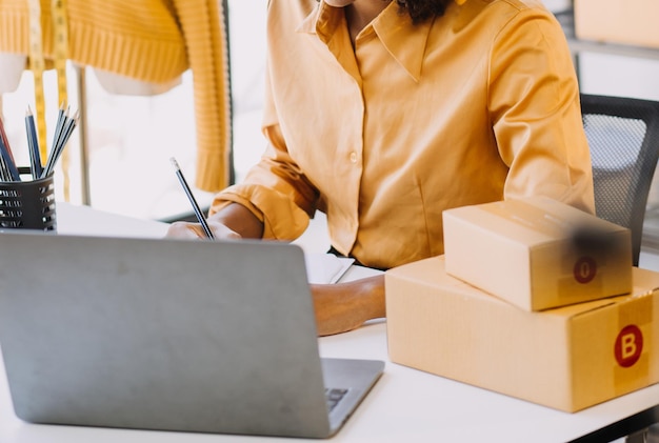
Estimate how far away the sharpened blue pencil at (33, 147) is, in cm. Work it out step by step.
Edge pixels: (27, 110), (38, 178)
Physical span across the line of sight ≈ 8.6 cm
Apparent span = sqrt((38 - 27)^2 + (178 - 110)^2) = 69 px
Focal length ≈ 1490 px
Distance from the camera = focal length * physical span / apparent span = 1490 * 8.6 / 69 = 185.7 cm
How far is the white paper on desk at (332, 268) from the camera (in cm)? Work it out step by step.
Edge pixels: (305, 260), (354, 261)
Physical span across the line of sight ≈ 6.0 cm
Apparent span = sqrt((354 - 305)^2 + (261 - 260)^2) = 49 px
Distance from the camera = focal length * physical span / apparent span = 1490 * 6.0 / 49 = 182.4 cm
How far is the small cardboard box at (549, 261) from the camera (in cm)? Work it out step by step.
Edge pixels: (444, 254), (632, 254)
Physical span across the line of sight ≈ 17.7 cm
Apparent span = 632 - 444 = 188 px
Distance from the camera = focal length * physical span / apparent span = 1490 * 17.7 / 188 = 140.3 cm
